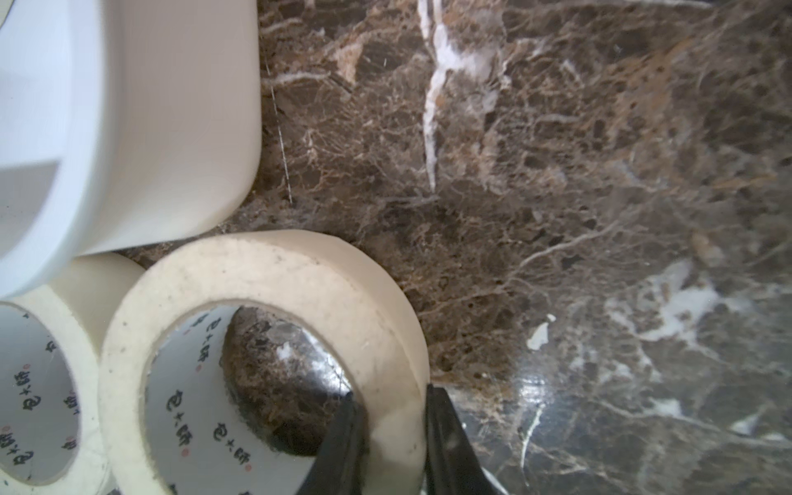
**Question:** Lateral offset direction of the art tape roll at (182, 446) relative to the TCP: left or right? Tell me briefly.
**Answer:** Left for the art tape roll at (182, 446).

**Question:** What depth does the camera see the art tape roll at (182, 446) at (m)? A rough figure will do. Answer in a sentence.
**Answer:** The camera is 0.10 m from the art tape roll at (182, 446).

**Question:** Vertical offset of the art tape roll at (182, 446) w.r.t. gripper axis, gripper frame. [m] A rough figure will do. Answer in a sentence.
**Answer:** That's 0.02 m down, gripper frame.

